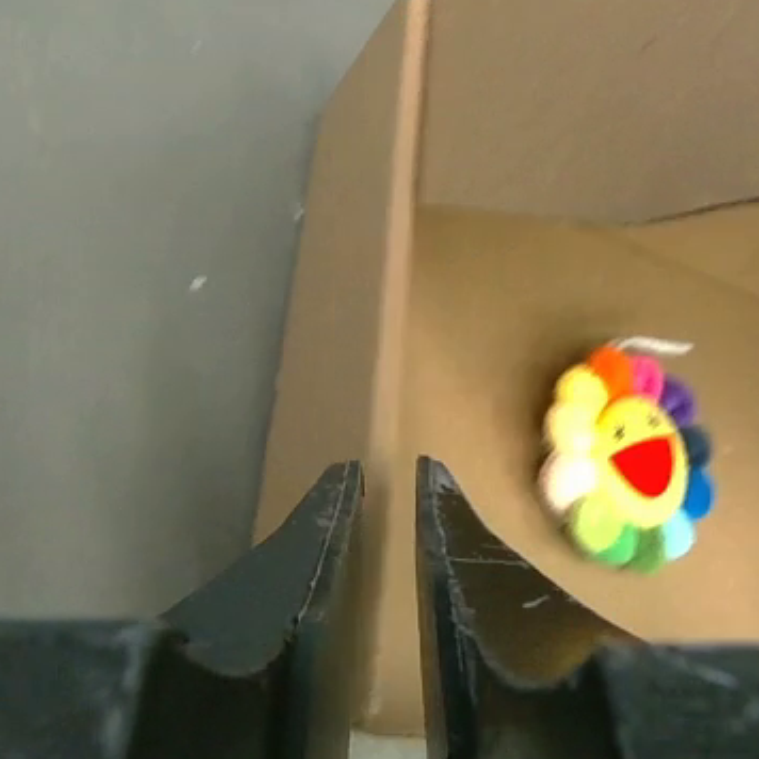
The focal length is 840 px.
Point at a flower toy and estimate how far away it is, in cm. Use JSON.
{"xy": [627, 480], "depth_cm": 24.8}
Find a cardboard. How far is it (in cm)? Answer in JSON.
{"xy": [736, 118], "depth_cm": 13.6}
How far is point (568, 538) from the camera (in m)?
0.249
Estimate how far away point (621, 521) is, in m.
0.245
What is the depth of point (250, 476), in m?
0.214
